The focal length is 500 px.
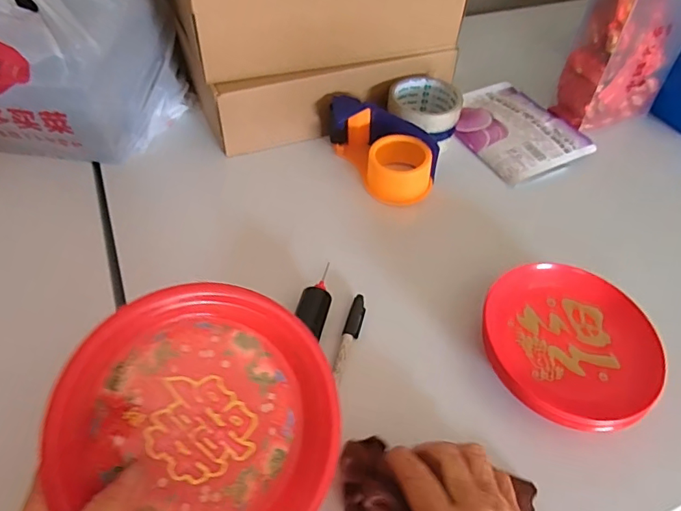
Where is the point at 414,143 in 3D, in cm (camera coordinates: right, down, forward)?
(8.2, -12.4, 55.0)

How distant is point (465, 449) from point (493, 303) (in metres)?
0.132

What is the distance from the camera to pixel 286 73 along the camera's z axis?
58.4cm

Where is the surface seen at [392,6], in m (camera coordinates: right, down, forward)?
(0.059, -0.282, 0.566)

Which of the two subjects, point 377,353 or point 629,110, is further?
point 629,110

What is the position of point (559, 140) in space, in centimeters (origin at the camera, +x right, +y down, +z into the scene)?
(27.4, -14.3, 62.3)

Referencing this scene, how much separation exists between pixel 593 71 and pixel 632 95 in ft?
0.284

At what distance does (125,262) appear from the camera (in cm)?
49.4

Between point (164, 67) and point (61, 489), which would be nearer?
point (61, 489)

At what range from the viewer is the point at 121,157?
0.577 m

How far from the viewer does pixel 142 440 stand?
11.35 inches

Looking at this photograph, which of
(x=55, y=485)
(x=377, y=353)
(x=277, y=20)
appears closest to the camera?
(x=55, y=485)

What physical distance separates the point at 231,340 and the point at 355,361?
13.8cm

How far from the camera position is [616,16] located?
22.28 inches

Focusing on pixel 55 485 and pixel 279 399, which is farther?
pixel 279 399

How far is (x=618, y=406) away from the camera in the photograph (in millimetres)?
394

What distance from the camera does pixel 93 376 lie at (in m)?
0.270

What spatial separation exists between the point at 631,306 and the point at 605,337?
0.128 ft

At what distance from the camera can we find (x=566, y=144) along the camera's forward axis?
0.620 m

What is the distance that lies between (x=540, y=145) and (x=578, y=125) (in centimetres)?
7.5

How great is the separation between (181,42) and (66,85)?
218 mm

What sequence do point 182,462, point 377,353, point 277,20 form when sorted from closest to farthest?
point 182,462 → point 377,353 → point 277,20

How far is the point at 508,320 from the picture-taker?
0.431 m
